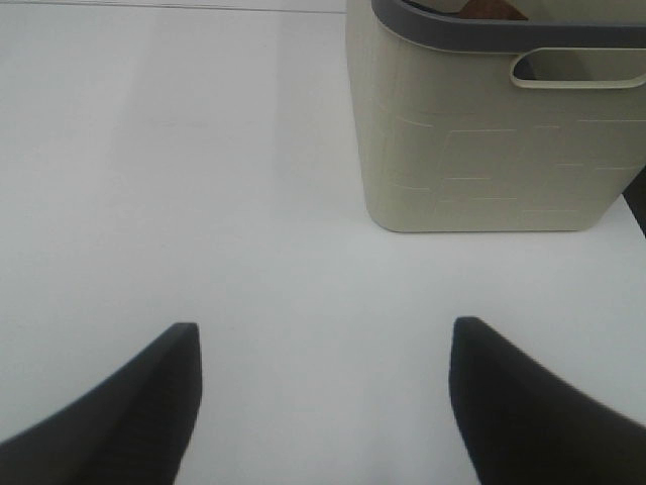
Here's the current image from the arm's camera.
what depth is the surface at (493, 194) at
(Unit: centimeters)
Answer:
40.5 cm
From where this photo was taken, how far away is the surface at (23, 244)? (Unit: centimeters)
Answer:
43.4 cm
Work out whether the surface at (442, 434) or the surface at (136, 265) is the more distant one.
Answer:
The surface at (136, 265)
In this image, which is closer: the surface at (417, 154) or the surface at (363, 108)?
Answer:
The surface at (417, 154)
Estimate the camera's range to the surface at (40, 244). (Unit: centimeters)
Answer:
43.4 cm
